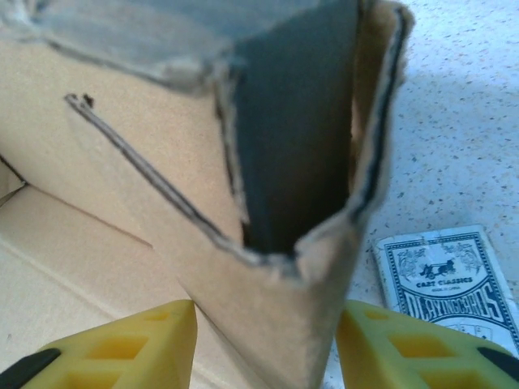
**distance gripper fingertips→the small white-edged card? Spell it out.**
fourteen centimetres

